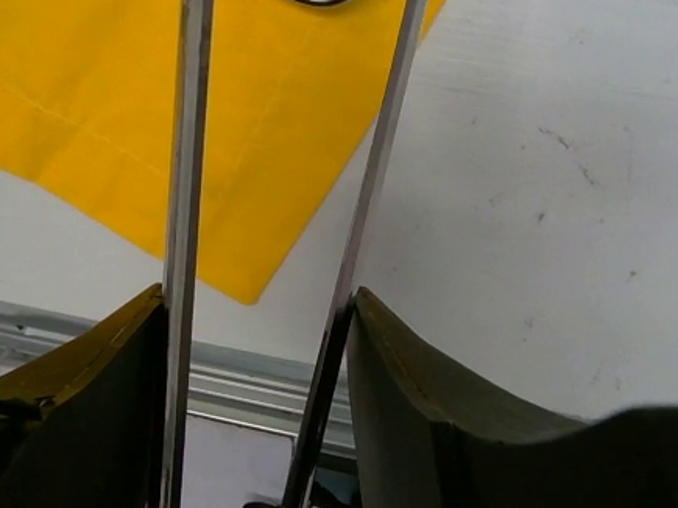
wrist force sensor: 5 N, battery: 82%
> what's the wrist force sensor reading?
the wrist force sensor reads 5 N.
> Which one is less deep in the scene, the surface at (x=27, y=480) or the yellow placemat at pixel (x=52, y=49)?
The surface at (x=27, y=480).
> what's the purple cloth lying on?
it's yellow, on a white surface
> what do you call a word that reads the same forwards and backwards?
it's called a palindrome.
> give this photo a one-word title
gripper
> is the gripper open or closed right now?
it's open, with a gap between the two fingers.
